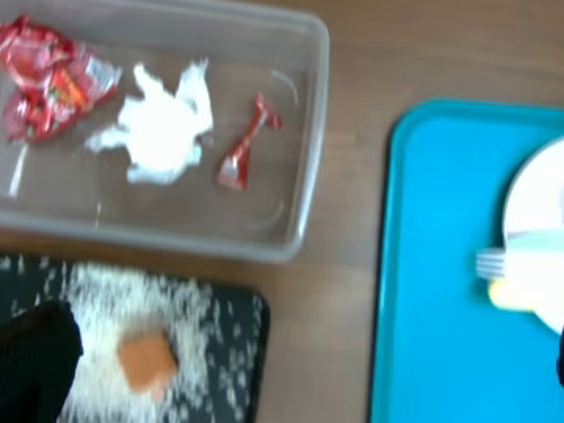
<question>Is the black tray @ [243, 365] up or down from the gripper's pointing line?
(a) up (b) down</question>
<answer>(b)</answer>
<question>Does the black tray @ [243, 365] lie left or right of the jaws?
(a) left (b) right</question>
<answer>(a)</answer>
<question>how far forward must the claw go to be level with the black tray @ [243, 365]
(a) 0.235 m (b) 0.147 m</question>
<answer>(a)</answer>
